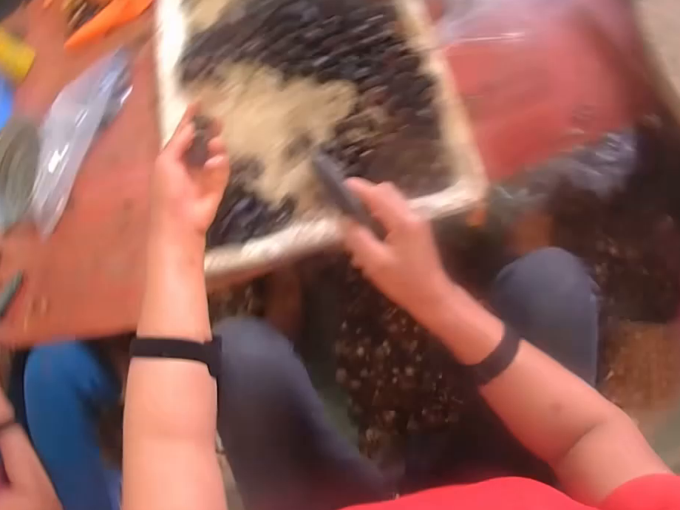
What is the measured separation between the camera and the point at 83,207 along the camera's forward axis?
73.2cm

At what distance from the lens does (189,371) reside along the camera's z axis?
392mm

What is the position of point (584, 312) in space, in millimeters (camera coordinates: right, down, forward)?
(258, 68, 430)

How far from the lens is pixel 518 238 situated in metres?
0.929

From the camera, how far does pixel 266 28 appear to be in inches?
25.76

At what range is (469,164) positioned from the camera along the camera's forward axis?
0.565 m

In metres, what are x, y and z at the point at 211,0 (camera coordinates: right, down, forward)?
(-0.232, -0.457, 0.705)

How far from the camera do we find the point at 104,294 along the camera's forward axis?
0.675 metres

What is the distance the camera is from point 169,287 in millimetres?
422

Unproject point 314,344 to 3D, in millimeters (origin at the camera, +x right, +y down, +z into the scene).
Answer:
(-59, 210, 1049)

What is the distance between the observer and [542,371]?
1.238ft

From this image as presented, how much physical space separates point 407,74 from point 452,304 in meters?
0.354

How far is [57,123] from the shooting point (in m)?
0.665
